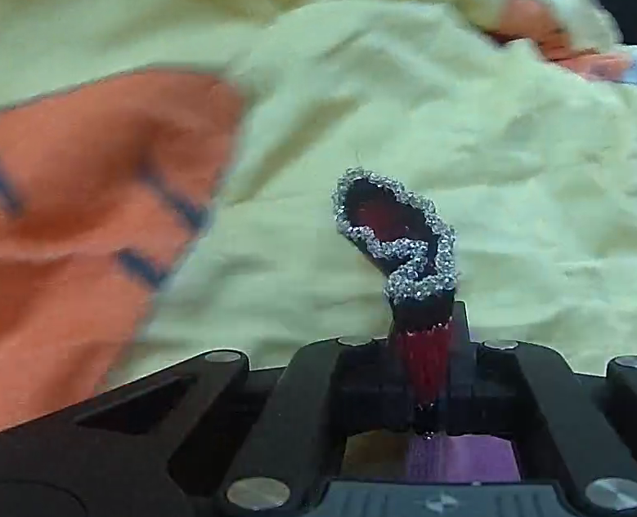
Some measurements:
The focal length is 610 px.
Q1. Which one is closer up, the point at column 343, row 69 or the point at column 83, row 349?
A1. the point at column 83, row 349

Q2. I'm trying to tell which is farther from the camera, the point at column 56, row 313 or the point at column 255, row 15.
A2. the point at column 255, row 15

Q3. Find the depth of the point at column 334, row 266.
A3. 21.3 cm

